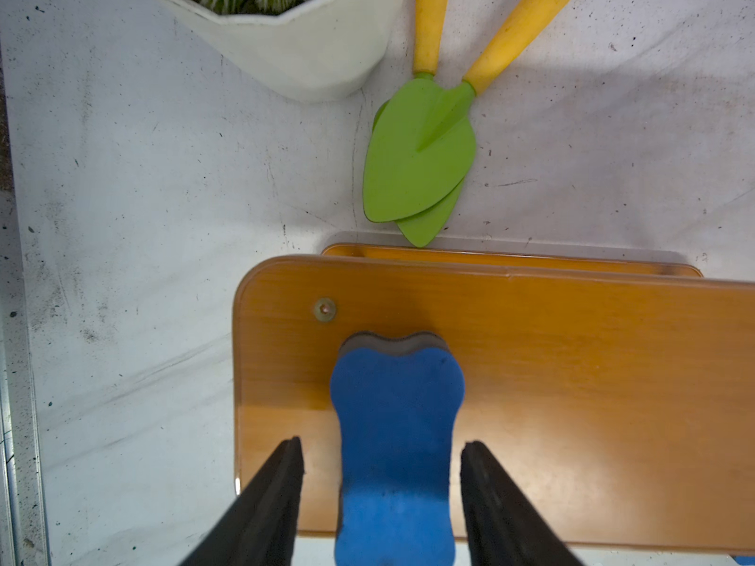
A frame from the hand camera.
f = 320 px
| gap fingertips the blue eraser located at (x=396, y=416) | 1.6 centimeters |
